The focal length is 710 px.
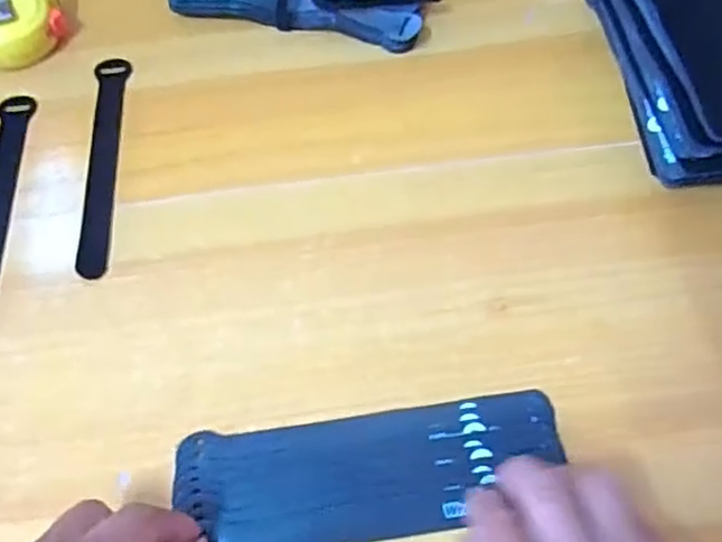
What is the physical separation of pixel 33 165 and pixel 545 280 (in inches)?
14.12

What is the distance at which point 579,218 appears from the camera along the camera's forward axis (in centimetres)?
46.0

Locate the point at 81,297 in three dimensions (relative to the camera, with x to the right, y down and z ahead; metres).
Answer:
(-0.175, 0.016, 0.441)

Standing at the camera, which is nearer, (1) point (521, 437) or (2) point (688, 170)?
(1) point (521, 437)

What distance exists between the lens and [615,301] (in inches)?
16.96

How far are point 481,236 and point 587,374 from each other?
11.1 cm

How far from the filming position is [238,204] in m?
0.492

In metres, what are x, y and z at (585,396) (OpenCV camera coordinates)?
(0.126, 0.070, 0.402)

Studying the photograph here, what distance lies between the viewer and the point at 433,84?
22.06 inches

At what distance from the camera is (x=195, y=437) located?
1.266 feet

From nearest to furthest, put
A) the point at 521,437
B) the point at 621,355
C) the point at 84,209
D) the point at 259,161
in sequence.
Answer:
the point at 521,437 → the point at 621,355 → the point at 84,209 → the point at 259,161

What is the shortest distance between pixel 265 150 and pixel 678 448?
0.334m

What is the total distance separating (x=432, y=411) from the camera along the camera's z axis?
392mm

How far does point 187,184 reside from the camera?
498mm

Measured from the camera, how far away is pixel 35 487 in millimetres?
375

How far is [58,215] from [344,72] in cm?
23.9

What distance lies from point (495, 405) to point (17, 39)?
445 mm

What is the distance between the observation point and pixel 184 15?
572 mm

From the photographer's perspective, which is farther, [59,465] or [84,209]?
[84,209]

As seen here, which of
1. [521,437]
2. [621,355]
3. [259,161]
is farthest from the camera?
[259,161]

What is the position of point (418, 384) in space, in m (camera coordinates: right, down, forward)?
(0.033, 0.066, 0.417)

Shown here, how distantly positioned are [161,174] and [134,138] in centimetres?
3.7

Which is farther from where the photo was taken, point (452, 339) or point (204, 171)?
point (204, 171)
